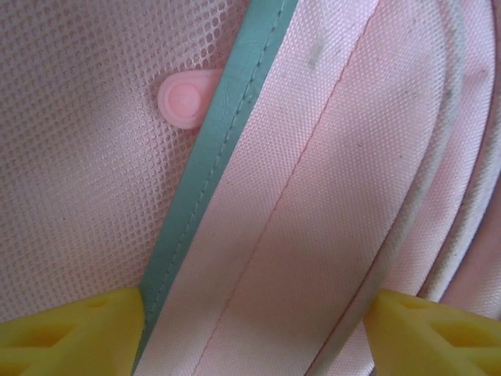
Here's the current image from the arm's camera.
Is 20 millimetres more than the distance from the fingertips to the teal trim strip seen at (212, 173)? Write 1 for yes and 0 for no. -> 0
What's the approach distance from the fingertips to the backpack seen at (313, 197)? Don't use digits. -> Nine millimetres
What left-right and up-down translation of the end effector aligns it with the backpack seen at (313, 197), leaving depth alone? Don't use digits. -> Right: seventeen millimetres, up: thirty-one millimetres
